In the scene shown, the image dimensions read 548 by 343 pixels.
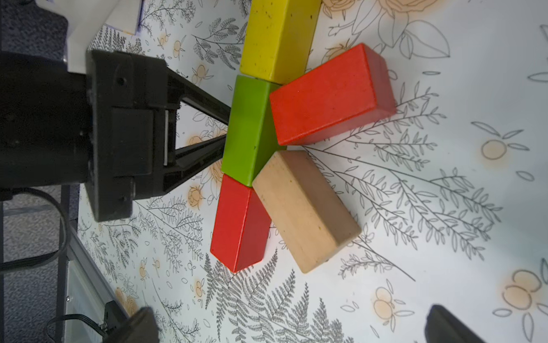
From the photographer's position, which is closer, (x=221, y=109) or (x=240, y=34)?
(x=221, y=109)

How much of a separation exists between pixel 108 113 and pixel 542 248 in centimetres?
19.2

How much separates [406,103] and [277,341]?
6.94 inches

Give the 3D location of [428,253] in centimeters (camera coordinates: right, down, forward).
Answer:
(7.8, 3.8, 13.6)

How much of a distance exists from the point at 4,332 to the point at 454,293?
710mm

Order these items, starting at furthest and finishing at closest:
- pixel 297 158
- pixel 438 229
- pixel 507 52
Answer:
pixel 297 158 > pixel 438 229 > pixel 507 52

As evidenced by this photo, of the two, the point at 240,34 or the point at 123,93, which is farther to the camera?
the point at 240,34

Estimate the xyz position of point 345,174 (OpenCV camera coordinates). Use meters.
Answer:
(0.043, 0.001, 0.163)

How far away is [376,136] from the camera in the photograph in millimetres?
149

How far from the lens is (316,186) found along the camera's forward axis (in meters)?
0.156

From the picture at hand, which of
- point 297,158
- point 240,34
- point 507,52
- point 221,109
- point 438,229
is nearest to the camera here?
point 507,52

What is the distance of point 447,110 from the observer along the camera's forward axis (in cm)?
12.6

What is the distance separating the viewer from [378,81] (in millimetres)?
126

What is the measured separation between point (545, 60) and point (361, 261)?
0.120 metres

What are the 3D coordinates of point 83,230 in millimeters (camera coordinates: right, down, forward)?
(-315, 90, 478)

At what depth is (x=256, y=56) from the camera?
164mm

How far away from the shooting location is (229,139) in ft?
0.603

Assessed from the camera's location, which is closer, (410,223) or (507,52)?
(507,52)

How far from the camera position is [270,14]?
0.509 feet

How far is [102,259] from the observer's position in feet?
1.403

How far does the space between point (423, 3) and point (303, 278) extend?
16.4 cm

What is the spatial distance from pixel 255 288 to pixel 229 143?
0.356 feet

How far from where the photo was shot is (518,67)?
10.9 centimetres
